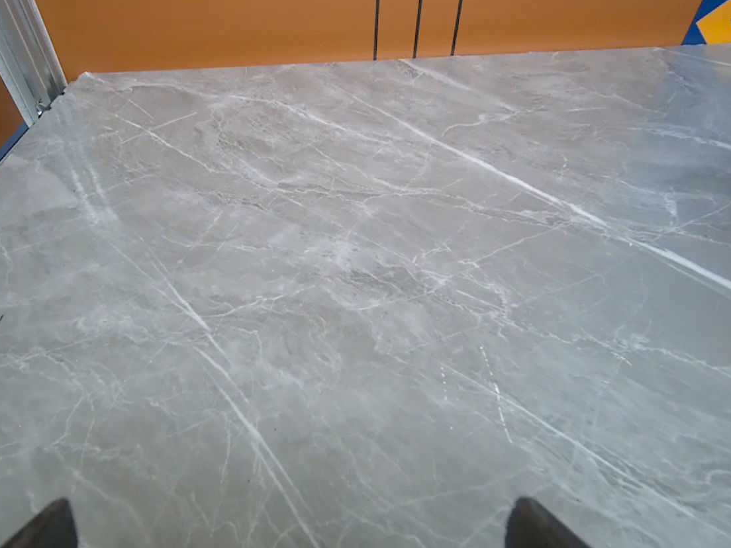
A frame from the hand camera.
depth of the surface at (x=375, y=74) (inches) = 16
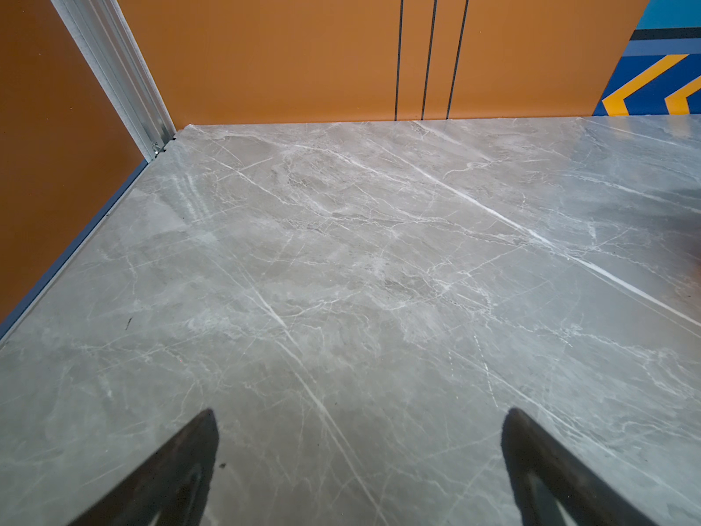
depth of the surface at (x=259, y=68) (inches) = 15
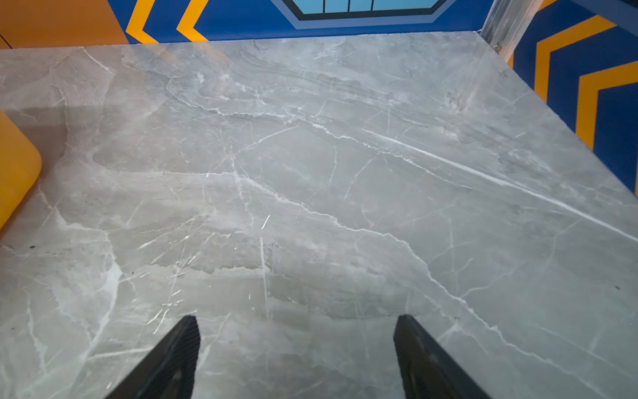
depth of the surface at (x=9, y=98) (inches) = 11
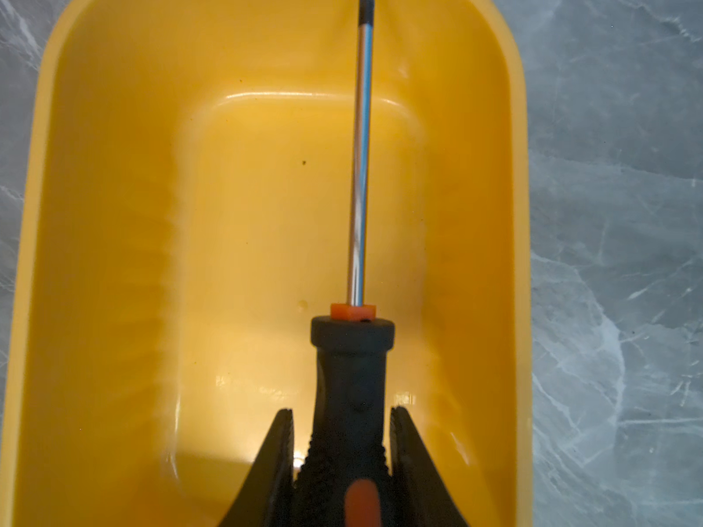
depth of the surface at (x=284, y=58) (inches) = 6
